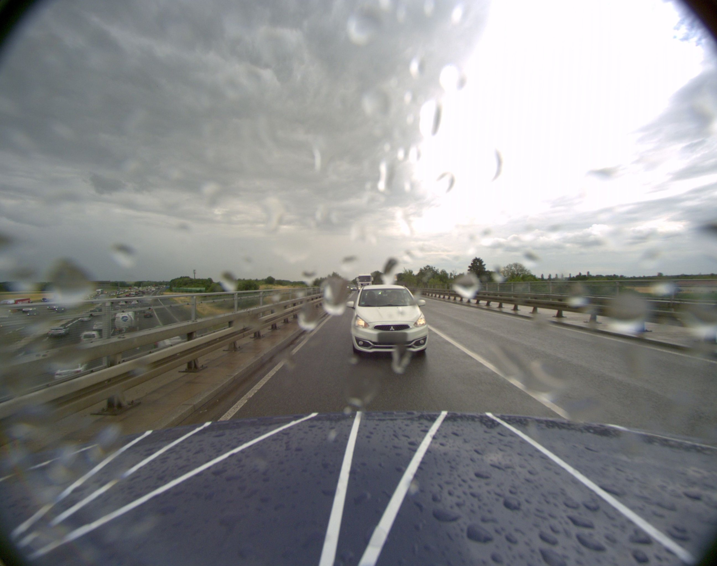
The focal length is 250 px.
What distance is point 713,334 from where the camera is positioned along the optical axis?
497cm

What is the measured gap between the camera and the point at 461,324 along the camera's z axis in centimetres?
949

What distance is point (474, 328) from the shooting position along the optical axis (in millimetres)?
8597

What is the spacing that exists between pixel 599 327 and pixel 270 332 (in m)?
10.3

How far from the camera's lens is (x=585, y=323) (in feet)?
28.2

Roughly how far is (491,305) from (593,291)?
36895 mm

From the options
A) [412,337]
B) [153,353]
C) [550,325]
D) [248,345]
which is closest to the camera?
[153,353]

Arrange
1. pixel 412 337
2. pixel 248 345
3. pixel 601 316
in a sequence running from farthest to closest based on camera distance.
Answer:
1. pixel 601 316
2. pixel 248 345
3. pixel 412 337

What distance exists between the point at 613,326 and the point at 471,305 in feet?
26.3

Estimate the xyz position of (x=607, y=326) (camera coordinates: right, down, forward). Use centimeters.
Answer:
(780, 129, 794)

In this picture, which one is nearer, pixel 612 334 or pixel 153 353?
pixel 153 353

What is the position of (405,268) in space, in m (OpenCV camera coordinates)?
(14.34, -5.37, 78.24)

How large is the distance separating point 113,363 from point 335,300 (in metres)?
21.6

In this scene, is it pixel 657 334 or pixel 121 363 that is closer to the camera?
pixel 121 363

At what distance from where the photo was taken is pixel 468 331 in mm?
8223

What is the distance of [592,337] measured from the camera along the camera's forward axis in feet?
22.7

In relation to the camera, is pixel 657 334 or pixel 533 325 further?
pixel 533 325

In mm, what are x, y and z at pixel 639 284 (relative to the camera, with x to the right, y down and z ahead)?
(10547, -63, 9486)

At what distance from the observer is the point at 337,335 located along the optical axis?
8122 mm

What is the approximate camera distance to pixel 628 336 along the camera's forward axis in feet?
21.6

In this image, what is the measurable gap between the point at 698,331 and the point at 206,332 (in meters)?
9.84

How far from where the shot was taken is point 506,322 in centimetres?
960

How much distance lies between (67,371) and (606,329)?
1147 centimetres
